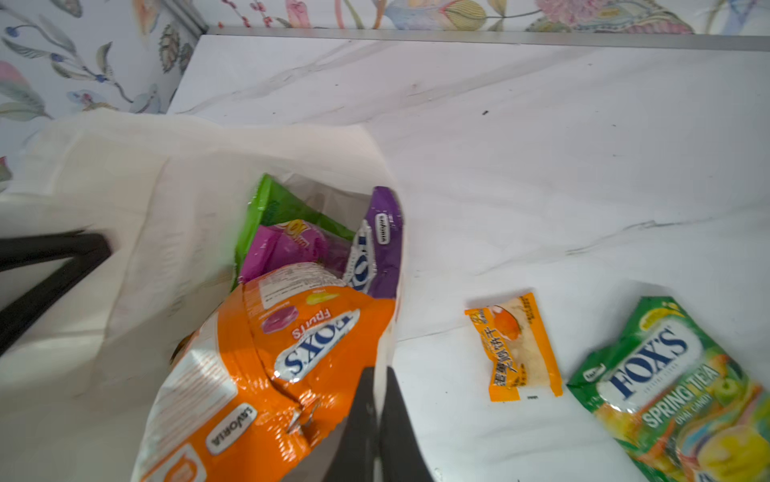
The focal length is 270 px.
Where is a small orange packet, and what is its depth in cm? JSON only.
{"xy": [509, 327], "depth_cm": 29.1}
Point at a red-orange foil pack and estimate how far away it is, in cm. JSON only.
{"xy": [258, 390], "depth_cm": 11.1}
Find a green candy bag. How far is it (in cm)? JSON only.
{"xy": [677, 402], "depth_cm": 23.7}
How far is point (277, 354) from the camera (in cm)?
11.7
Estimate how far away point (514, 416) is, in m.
0.289
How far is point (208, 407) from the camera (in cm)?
11.3
